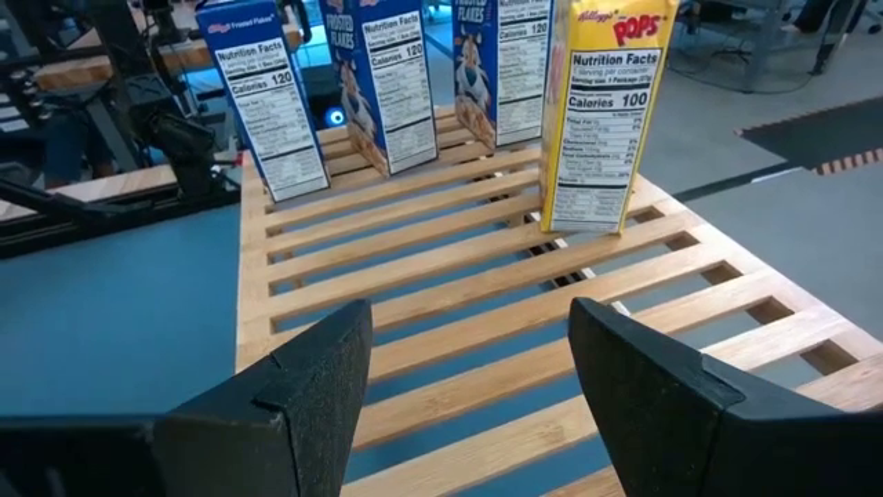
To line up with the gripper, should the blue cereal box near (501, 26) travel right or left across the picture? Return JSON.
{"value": "left"}
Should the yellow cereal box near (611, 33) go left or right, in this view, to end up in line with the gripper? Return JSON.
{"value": "left"}
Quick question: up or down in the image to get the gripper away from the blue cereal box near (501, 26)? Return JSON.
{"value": "down"}
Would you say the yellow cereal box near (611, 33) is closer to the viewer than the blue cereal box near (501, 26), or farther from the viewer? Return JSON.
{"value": "closer"}
